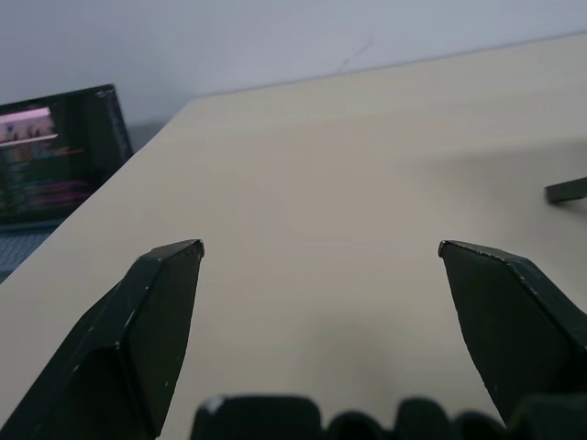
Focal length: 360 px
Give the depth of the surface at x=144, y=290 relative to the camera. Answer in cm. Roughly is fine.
7 centimetres
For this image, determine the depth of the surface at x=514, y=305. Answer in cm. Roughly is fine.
7 centimetres
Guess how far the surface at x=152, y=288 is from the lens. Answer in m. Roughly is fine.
0.07 metres
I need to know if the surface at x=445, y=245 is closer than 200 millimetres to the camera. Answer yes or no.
yes
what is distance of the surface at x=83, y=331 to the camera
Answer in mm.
61 millimetres
